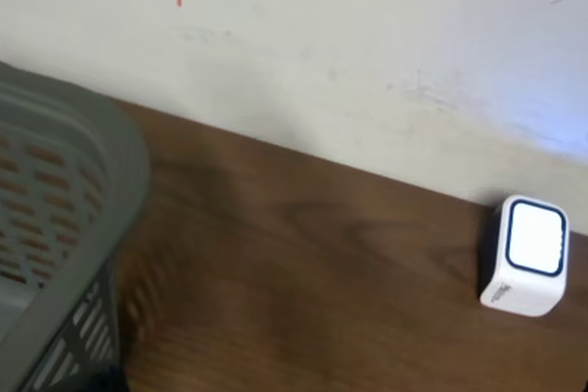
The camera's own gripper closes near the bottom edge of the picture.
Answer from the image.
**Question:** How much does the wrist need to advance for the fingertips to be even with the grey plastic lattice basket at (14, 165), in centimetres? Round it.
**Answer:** approximately 24 cm

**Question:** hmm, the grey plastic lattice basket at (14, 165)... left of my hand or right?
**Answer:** left

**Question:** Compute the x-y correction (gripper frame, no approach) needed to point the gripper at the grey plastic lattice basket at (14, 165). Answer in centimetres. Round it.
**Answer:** left by 24 cm, down by 4 cm

